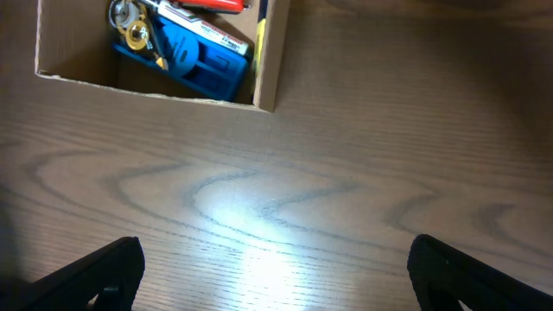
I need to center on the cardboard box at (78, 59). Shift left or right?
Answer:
left
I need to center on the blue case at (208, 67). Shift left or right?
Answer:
left
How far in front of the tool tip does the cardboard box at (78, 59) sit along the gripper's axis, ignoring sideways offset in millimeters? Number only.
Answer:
205
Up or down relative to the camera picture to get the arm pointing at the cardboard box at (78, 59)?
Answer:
up
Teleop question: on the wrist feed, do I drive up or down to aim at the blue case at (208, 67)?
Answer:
up
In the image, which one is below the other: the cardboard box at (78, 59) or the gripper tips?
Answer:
the gripper tips
